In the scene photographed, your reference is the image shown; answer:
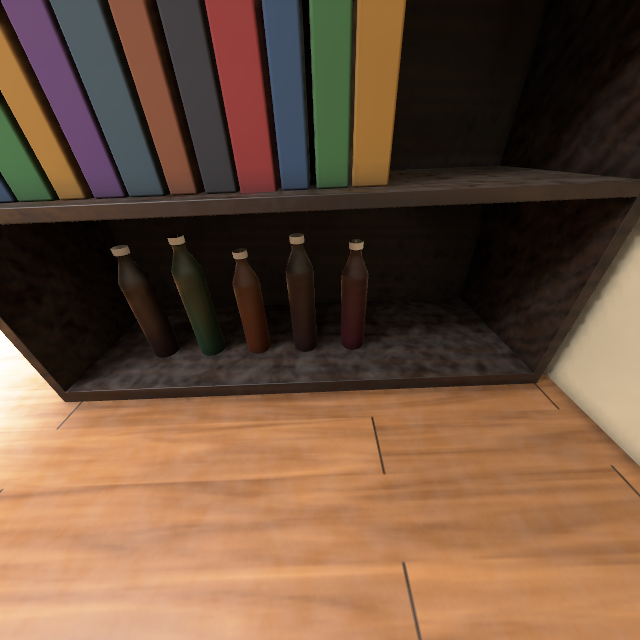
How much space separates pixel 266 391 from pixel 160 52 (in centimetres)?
65.2

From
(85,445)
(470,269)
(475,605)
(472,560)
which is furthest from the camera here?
(470,269)

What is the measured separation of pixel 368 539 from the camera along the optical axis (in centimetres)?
42.5

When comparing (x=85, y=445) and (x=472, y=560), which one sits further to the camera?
(x=85, y=445)

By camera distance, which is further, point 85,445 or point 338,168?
point 85,445

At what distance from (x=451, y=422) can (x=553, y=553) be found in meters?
0.239

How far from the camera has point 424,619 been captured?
13.84 inches

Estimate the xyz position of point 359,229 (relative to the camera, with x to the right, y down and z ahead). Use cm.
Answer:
(12.9, -29.5, 84.2)

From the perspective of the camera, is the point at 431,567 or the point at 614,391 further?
the point at 614,391

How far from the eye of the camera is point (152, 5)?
1.156ft

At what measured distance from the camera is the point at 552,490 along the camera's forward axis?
0.474 meters

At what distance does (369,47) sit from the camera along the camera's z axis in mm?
365

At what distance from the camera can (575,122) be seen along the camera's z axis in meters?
0.528

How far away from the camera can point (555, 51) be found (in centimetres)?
56.5

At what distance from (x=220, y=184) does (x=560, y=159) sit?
2.352ft

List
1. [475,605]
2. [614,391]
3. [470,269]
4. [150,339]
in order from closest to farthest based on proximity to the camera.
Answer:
1. [475,605]
2. [614,391]
3. [150,339]
4. [470,269]

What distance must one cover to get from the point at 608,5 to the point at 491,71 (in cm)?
20.5

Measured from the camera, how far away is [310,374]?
683 millimetres

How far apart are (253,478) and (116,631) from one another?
243mm

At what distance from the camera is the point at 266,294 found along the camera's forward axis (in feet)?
3.175

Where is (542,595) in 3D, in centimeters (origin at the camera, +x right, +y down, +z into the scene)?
(31.5, 39.0, 36.6)

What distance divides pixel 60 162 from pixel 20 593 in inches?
26.61

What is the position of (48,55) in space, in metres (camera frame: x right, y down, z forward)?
(-0.382, -0.372, 0.363)
